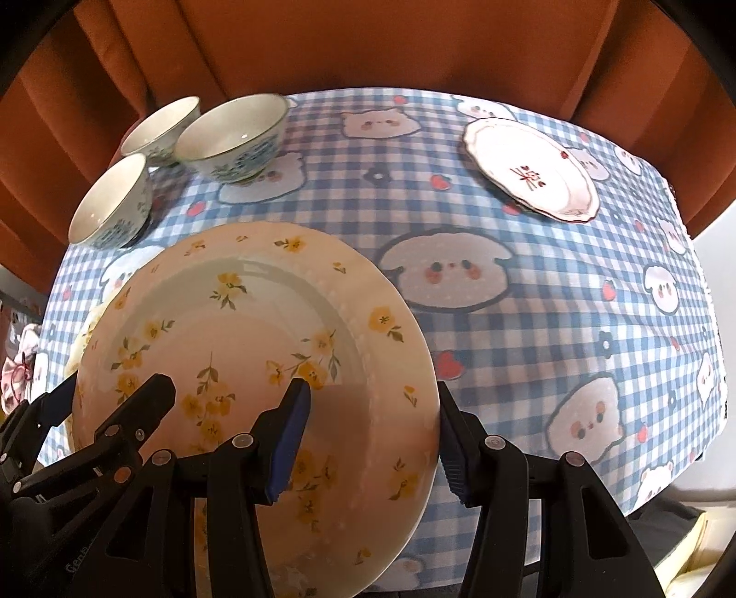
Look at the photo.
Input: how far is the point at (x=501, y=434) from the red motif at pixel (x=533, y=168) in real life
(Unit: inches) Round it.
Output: About 12 inches.
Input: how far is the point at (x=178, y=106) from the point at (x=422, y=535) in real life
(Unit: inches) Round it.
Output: About 22 inches.
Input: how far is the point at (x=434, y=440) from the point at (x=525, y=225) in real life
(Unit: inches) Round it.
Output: About 10 inches.
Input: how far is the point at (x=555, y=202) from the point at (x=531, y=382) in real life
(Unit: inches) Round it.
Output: About 8 inches.
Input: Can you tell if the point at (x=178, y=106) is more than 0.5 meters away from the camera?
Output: No.
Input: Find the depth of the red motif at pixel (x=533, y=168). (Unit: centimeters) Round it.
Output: About 27 centimeters.
